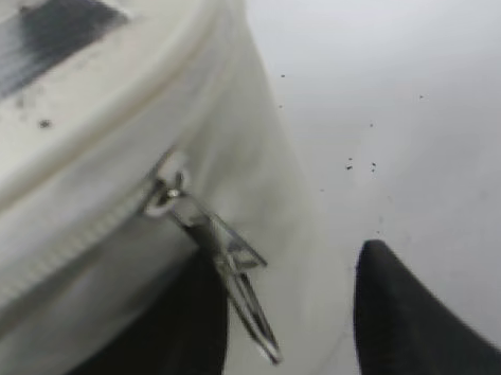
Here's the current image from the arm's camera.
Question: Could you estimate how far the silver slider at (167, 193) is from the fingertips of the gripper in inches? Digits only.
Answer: 1.9

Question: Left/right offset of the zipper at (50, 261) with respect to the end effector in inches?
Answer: 1.3 to the left

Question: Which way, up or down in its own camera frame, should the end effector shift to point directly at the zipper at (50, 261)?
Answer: up

